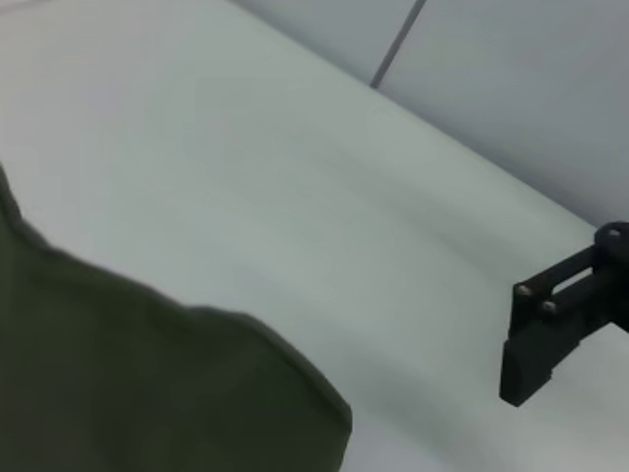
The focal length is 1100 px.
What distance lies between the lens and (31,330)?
40.8 centimetres

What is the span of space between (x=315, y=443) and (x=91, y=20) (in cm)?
34.5

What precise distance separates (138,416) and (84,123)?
207 millimetres

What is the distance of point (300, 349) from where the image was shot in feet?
1.59

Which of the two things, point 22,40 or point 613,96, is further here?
point 613,96

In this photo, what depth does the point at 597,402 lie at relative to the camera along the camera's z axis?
22.29 inches

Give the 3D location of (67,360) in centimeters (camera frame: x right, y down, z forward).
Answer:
(-9.0, 4.6, 40.3)

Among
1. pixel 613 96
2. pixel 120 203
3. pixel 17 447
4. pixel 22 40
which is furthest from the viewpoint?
pixel 613 96

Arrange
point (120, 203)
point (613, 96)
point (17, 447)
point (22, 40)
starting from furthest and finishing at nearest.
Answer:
point (613, 96), point (22, 40), point (120, 203), point (17, 447)

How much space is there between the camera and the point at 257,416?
417mm

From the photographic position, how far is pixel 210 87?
656 millimetres

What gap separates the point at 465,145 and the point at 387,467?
0.37 metres

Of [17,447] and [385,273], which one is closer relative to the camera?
[17,447]

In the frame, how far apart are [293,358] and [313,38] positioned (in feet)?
1.29

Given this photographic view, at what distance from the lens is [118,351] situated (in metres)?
0.42

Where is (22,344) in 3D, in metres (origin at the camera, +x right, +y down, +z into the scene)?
(-0.106, 0.039, 0.400)

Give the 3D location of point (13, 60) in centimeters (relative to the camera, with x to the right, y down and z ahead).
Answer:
(-15.7, -9.2, 57.3)

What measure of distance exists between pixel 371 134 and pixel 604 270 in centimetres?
35.9

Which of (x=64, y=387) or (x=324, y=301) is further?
(x=324, y=301)

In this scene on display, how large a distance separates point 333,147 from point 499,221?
11.7cm

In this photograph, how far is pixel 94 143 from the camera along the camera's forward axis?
543 millimetres

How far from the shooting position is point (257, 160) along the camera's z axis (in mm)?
609

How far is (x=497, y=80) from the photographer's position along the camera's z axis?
2.450ft
